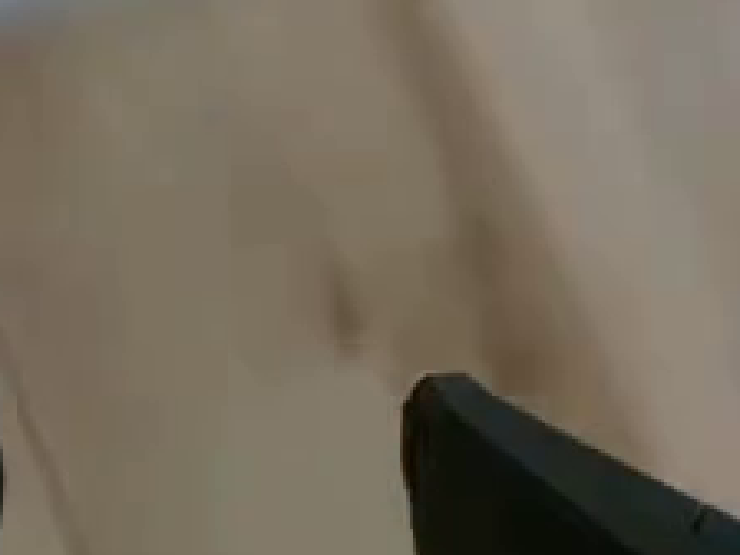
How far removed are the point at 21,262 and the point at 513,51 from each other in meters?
0.14

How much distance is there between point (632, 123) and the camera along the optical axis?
0.989ft

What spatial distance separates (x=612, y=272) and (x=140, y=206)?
0.406ft

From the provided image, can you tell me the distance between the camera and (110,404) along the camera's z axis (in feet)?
0.83

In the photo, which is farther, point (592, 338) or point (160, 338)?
point (592, 338)

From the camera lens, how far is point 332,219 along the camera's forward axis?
0.27 m

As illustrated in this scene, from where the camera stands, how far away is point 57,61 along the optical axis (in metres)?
0.25

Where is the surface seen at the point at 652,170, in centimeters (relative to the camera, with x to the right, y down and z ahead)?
(7.1, -2.8, 30.3)

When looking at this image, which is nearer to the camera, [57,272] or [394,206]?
[57,272]

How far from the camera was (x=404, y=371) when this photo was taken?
0.28 m

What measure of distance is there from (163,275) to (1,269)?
0.04 metres

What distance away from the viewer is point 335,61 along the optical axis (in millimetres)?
273

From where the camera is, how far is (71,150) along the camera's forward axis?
9.83 inches

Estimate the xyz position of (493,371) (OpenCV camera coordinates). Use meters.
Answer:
(0.029, 0.024, 0.287)

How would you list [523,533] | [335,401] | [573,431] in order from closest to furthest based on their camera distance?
[523,533] → [335,401] → [573,431]

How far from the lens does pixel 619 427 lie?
0.30 m

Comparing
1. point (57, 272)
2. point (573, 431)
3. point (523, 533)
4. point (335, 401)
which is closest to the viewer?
point (523, 533)

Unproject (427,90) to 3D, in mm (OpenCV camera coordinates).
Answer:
(13, -47, 282)

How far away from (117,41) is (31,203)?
0.04 meters

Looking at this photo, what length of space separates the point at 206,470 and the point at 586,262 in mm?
112

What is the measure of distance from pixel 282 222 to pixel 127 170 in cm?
4.0

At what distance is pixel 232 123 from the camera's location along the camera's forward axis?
0.865 ft

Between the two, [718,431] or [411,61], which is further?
[718,431]
